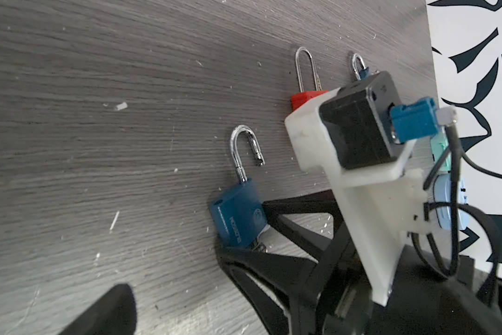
The approach-axis offset between the TCP and the small blue padlock at (239, 215) is 105 mm.
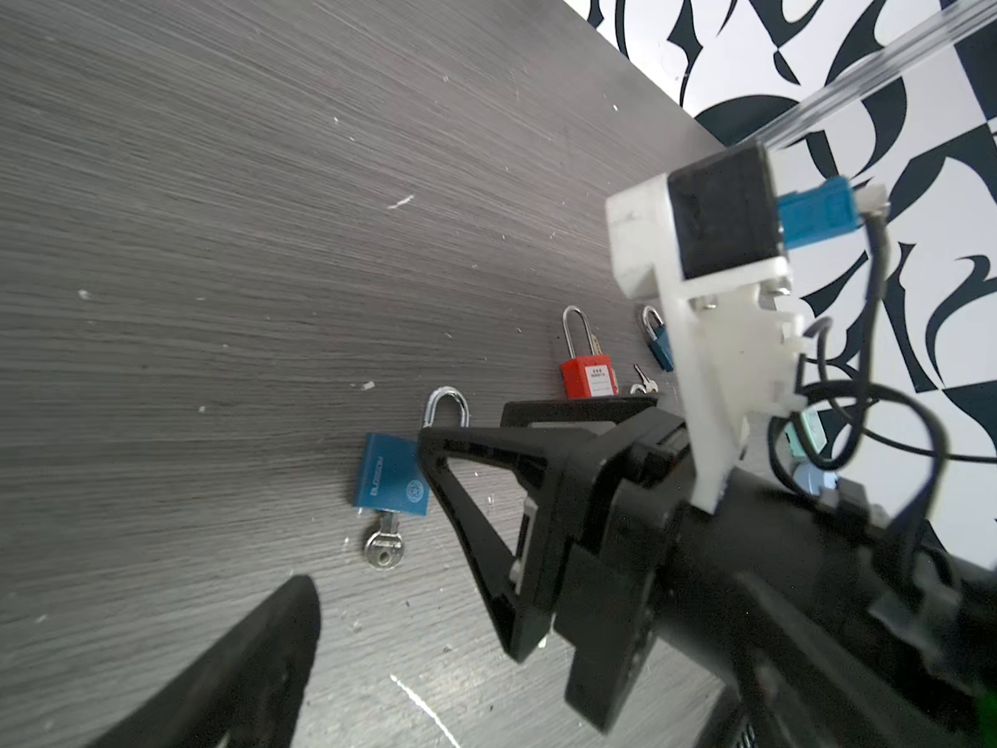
The approach-axis offset between the TCP and the padlock at (588, 373) is 220 mm.
